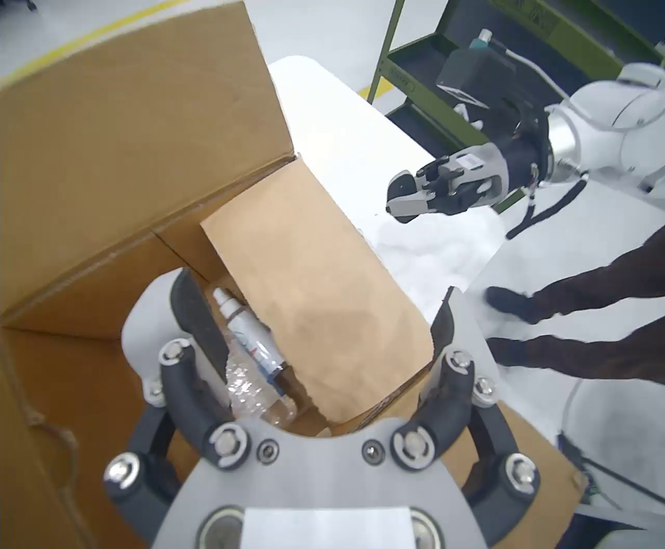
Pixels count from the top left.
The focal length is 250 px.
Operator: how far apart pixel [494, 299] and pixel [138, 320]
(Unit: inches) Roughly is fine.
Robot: 51 in
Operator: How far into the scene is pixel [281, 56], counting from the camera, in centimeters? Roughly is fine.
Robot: 141 cm
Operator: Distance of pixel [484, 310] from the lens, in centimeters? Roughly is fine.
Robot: 110 cm
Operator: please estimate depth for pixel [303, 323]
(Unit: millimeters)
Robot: 222 mm
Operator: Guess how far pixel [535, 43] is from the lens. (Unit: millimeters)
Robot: 727 mm
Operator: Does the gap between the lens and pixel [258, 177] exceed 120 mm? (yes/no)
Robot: Yes
